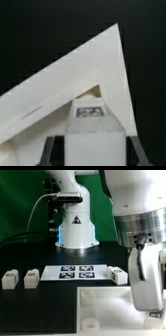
What's the distance from my viewpoint to the panel at pixel (74,74)?
1) 6.8 inches
2) 3.4 inches
3) 2.4 inches
4) 4.8 inches
Answer:
4
In this picture, how far from the camera is the point at (13,28)?
1) 3.7 inches
2) 9.9 inches
3) 6.0 inches
Answer:
3
Report the depth value at the point at (88,53).
1) 9.6 inches
2) 4.7 inches
3) 2.3 inches
Answer:
2
Need the farther of the point at (102,64) and the point at (65,33) from the camera.
1) the point at (102,64)
2) the point at (65,33)
Answer:
2
